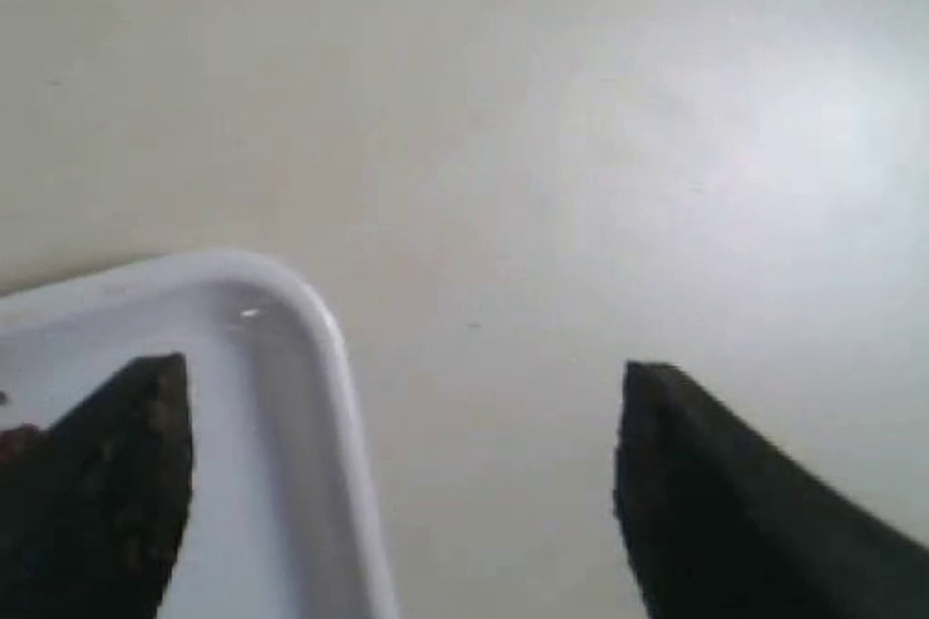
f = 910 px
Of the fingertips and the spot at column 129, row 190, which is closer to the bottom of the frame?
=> The fingertips are closer to the bottom edge than the spot at column 129, row 190.
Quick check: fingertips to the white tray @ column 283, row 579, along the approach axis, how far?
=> Approx. 5.8 cm.
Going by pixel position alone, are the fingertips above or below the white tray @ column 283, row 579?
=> The fingertips appear above the white tray @ column 283, row 579 in the photo.
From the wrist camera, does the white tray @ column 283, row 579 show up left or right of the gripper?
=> Easy: left.
